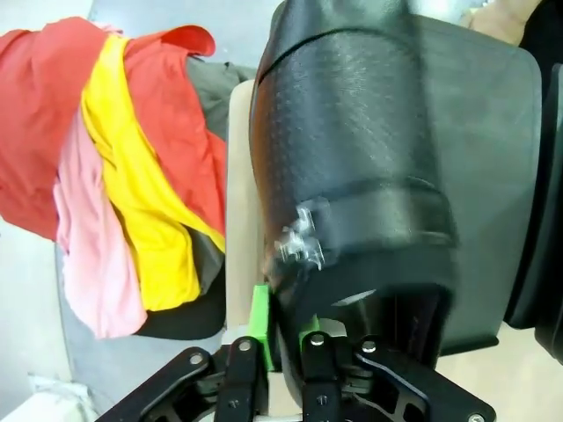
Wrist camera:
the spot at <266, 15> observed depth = 120.3 centimetres
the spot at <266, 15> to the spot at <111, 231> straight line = 111.6 centimetres
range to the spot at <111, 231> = 63.4 centimetres
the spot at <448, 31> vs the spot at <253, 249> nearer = The spot at <448, 31>
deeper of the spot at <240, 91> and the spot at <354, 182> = The spot at <240, 91>
